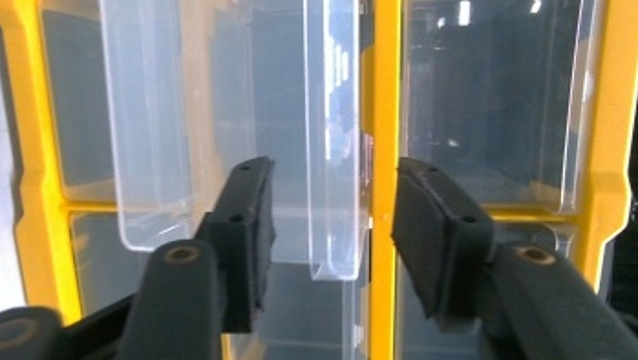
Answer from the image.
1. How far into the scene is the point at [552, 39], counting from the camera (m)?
About 0.188 meters from the camera.
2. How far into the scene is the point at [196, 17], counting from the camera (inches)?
6.7 inches.
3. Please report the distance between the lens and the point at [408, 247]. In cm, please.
9.7 centimeters.
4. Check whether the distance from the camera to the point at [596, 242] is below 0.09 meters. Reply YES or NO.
NO.
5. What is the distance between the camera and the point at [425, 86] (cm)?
Around 20.7 centimeters.
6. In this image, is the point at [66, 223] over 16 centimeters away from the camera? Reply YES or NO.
YES.
